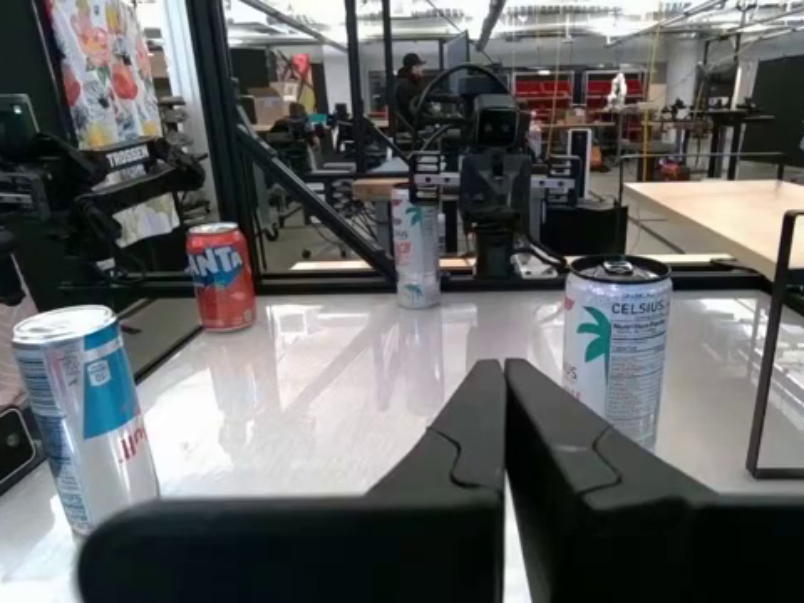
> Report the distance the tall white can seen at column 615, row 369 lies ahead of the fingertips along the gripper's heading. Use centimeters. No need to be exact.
16 centimeters ahead.
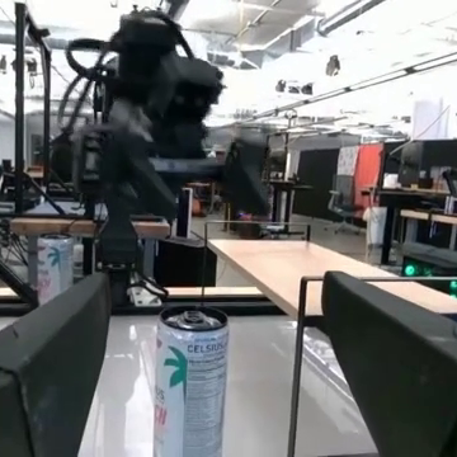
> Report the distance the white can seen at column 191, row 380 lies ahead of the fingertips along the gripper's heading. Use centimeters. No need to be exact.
14 centimeters ahead.
